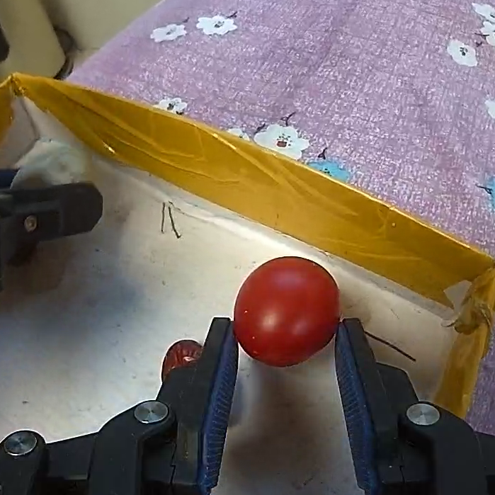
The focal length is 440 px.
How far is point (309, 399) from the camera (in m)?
0.129
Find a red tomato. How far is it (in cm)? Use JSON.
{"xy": [286, 309], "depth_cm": 11.0}
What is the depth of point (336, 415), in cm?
12.6
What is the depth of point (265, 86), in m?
0.224
